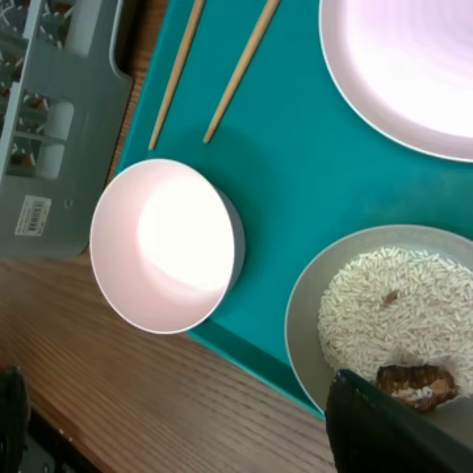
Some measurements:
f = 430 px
Is the white plate at (465, 74) less or more of a hazard to an arm working on the left side of the view than to one on the right? -> Less.
After a vertical flip of this frame, where would the teal tray at (319, 181) appear: left or right? -> Right.
